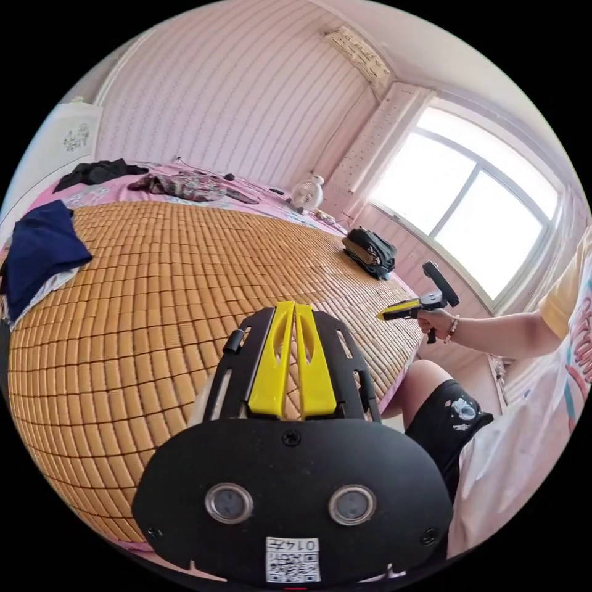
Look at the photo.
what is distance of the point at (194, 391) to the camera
177 mm
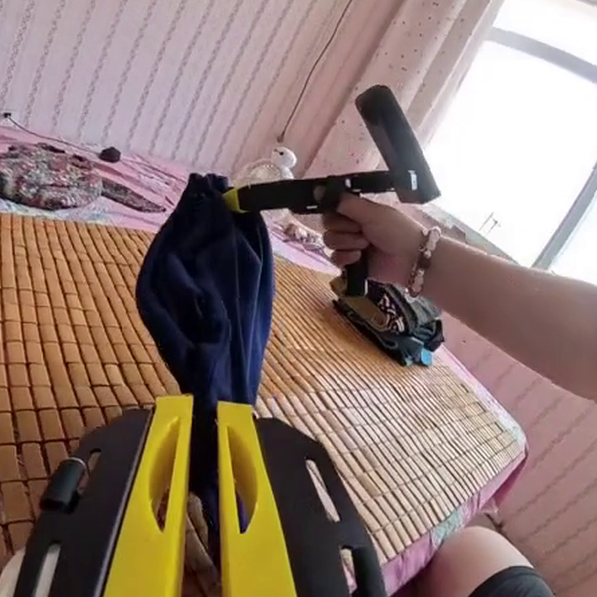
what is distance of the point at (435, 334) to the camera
1044 mm
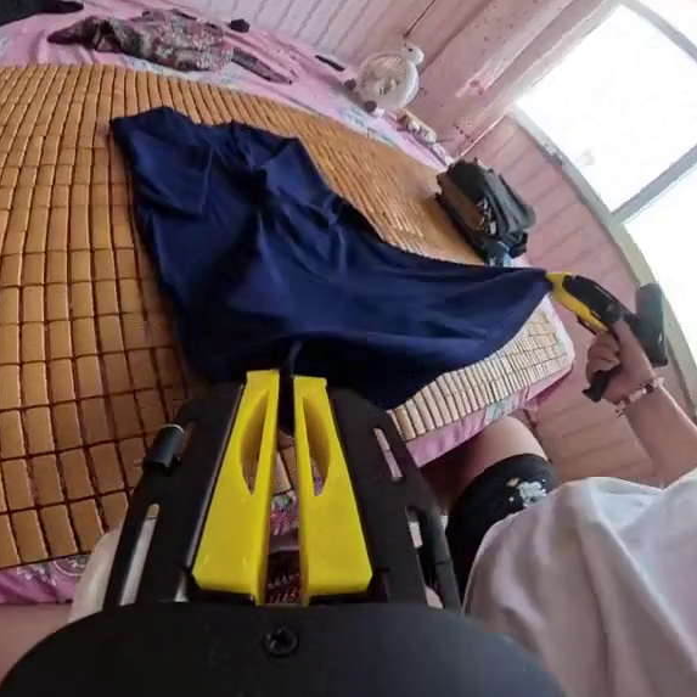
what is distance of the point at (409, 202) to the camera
825 mm
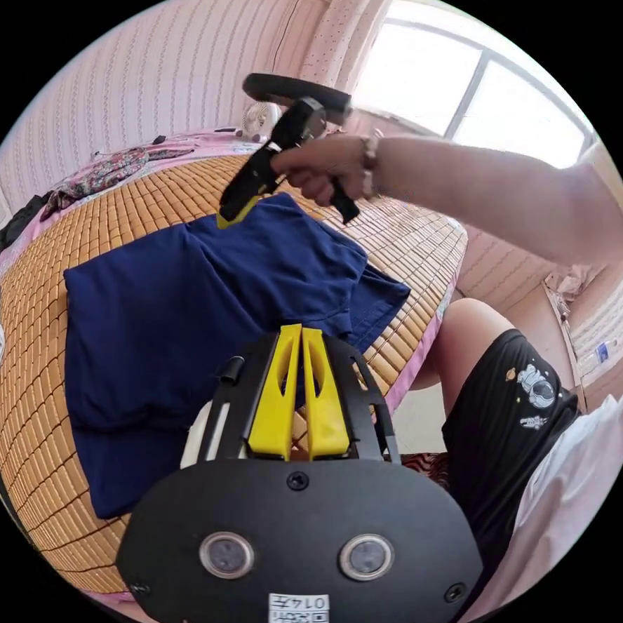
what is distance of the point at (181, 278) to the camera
214 mm
